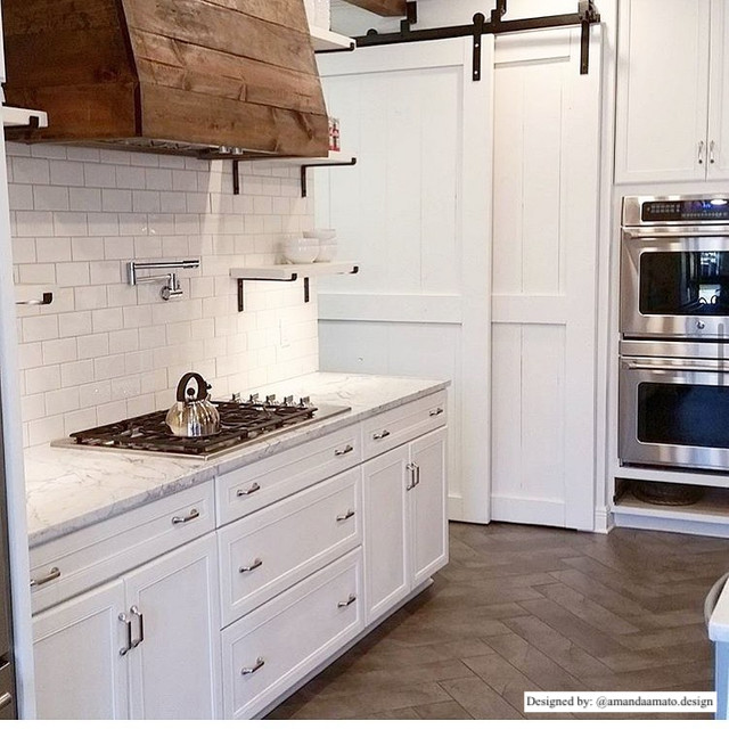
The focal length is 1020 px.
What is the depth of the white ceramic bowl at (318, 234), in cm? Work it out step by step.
Endpoints: (303, 235), (336, 235)
Real span ≈ 13.6 cm
Span in pixels = 336 − 303 = 33 px
Distance = focal length × real span ÷ span in pixels = 1020 × 13.6 ÷ 33 = 420.4 cm
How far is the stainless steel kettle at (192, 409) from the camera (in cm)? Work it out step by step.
Endpoints: (192, 372), (192, 438)
Real span ≈ 19.8 cm
Span in pixels = 438 − 372 = 66 px
Distance = focal length × real span ÷ span in pixels = 1020 × 19.8 ÷ 66 = 306.0 cm
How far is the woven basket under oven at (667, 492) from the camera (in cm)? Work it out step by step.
Endpoints: (631, 492), (702, 496)
Real span ≈ 35.2 cm
Span in pixels = √((702 − 631)² + (496 − 492)²) = 71 px
Distance = focal length × real span ÷ span in pixels = 1020 × 35.2 ÷ 71 = 505.7 cm
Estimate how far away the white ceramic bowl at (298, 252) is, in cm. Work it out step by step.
Endpoints: (282, 249), (320, 249)
Real span ≈ 14.8 cm
Span in pixels = 320 − 282 = 38 px
Distance = focal length × real span ÷ span in pixels = 1020 × 14.8 ÷ 38 = 397.3 cm
